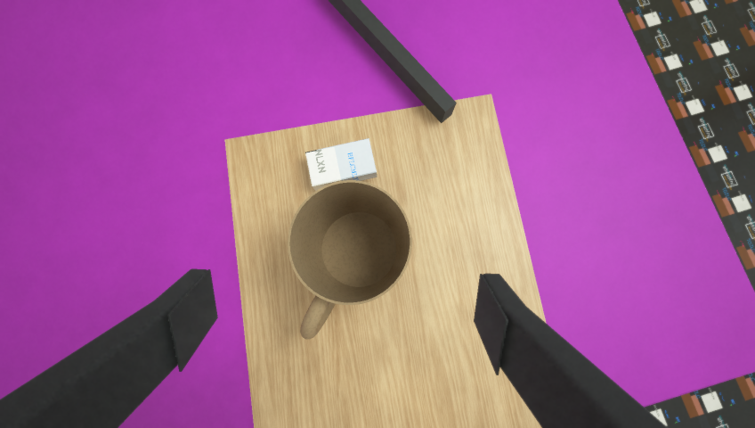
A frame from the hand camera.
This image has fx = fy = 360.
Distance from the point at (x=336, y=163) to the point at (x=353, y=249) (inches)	3
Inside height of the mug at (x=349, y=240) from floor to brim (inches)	3
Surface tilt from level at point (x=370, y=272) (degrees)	0
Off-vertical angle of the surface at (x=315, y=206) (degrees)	2
